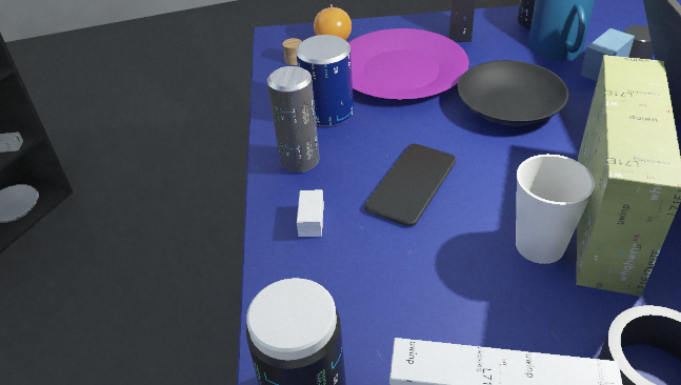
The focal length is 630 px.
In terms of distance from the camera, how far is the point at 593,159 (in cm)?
67.5

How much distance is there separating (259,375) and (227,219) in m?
1.501

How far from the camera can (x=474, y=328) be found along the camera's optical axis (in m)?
0.634

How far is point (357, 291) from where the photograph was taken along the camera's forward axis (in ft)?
2.217

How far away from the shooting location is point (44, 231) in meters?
1.999

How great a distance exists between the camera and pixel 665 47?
782mm

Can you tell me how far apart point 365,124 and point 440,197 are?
0.585 ft

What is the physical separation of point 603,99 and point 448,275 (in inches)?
9.87

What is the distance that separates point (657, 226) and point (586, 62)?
426 millimetres

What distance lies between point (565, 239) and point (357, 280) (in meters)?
0.226

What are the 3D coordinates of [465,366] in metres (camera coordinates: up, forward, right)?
(-0.142, 0.515, 0.102)

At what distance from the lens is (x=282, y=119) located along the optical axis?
2.500ft

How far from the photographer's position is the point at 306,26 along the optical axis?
3.646 feet

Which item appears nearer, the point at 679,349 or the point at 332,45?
the point at 679,349

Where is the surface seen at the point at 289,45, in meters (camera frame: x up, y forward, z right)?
(0.236, 1.002, -0.081)

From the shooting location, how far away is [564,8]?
930mm

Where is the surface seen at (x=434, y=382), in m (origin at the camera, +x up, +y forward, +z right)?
(-0.152, 0.506, 0.075)

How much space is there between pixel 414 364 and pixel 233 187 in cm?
164.5

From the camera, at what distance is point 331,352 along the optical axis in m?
0.503
